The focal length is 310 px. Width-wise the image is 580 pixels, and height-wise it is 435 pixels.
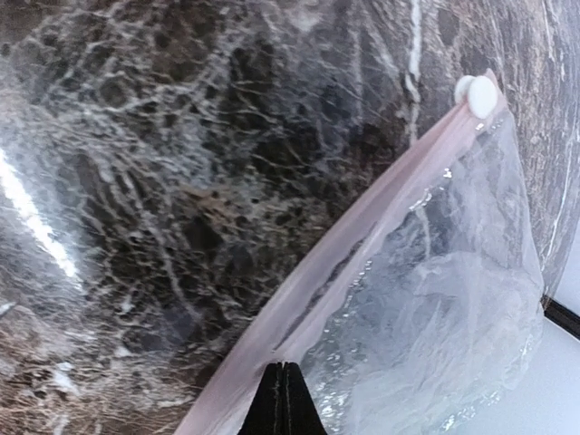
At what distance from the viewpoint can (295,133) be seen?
0.295 ft

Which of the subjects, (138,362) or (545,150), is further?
(545,150)

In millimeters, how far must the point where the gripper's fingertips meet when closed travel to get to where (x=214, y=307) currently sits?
32

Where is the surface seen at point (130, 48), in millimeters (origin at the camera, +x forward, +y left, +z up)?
(62, 37, 42)

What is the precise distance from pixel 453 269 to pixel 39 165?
190 mm

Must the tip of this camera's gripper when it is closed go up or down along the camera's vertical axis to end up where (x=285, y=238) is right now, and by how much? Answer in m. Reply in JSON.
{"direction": "up", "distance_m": 0.045}

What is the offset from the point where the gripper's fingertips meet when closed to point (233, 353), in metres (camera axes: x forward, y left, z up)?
(0.019, 0.019, -0.001)

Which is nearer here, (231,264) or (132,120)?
(132,120)

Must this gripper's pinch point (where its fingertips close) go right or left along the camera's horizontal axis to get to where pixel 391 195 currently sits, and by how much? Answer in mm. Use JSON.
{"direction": "right", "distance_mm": 42}

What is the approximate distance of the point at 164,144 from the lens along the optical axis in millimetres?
76

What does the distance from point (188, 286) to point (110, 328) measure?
0.103 ft

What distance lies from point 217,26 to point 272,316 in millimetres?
98

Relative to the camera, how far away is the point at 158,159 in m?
0.076

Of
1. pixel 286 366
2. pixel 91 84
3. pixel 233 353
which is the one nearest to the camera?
pixel 91 84

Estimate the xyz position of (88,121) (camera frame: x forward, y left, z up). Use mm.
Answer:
(65, 48, 24)

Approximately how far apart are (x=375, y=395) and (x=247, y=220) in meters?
0.147

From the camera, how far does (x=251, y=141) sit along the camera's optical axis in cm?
8.5

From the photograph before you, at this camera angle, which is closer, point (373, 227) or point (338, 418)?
point (373, 227)

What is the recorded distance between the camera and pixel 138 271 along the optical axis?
0.279 ft

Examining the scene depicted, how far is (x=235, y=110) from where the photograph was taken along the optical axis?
0.262 ft

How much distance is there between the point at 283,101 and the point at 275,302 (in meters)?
0.069

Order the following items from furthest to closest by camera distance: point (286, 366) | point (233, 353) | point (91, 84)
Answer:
point (233, 353), point (286, 366), point (91, 84)

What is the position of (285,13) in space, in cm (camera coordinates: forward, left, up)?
(7.4, -0.1, 5.7)

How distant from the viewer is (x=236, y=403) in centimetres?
12.1

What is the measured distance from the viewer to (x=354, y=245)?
11.6cm

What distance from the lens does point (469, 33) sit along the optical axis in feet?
0.340

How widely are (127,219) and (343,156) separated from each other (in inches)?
2.73
